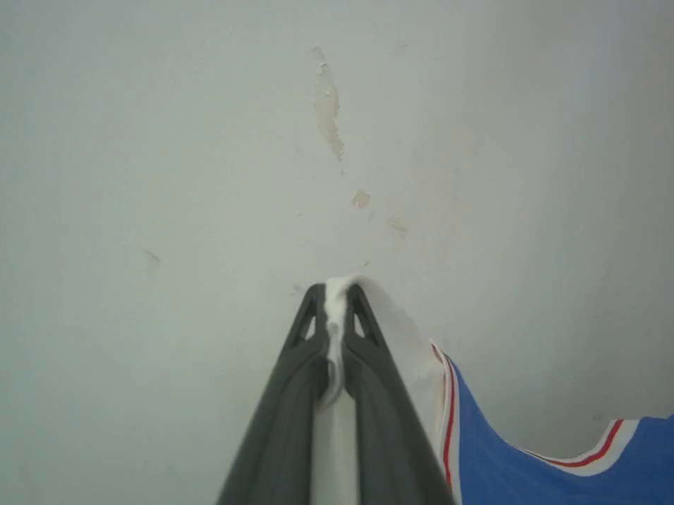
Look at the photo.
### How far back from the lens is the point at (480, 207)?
36.4cm

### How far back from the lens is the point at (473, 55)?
35.0cm

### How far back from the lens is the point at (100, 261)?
30.6cm

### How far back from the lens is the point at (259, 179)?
32.1cm

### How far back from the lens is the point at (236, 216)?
32.1cm

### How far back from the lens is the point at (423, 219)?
35.4cm

